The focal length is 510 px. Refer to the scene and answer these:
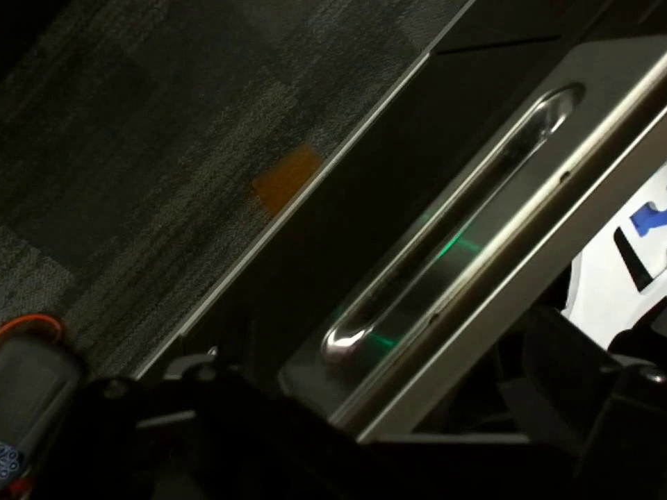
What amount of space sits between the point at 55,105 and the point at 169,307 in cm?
40.6

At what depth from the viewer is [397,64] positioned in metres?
0.951

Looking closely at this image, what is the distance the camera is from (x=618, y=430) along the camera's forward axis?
9.4 cm

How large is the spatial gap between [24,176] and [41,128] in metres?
0.086

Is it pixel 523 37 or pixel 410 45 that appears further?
pixel 410 45

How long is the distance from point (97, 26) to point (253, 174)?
345mm

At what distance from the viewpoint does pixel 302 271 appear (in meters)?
0.623

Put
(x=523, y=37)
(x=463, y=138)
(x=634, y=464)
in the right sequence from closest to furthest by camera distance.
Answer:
(x=634, y=464), (x=463, y=138), (x=523, y=37)

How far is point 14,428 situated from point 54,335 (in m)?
0.171

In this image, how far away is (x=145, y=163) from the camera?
865 mm

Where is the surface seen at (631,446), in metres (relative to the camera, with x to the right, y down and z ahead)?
(0.050, 0.033, 0.090)

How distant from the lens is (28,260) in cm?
85.2

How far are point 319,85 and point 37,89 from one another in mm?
468

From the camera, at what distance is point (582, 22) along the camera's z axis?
1.674 feet

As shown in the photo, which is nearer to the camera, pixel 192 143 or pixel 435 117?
pixel 435 117

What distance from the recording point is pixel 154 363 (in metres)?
0.797

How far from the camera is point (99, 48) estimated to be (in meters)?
0.789

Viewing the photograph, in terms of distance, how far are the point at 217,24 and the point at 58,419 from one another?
30.06 inches

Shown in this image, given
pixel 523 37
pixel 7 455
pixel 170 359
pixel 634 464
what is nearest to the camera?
pixel 634 464

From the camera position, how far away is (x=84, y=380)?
0.941 m

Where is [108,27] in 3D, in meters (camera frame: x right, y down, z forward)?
(-0.355, -0.352, 0.783)

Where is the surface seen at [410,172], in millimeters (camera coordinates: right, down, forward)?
(87, -88, 590)

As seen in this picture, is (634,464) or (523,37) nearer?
(634,464)
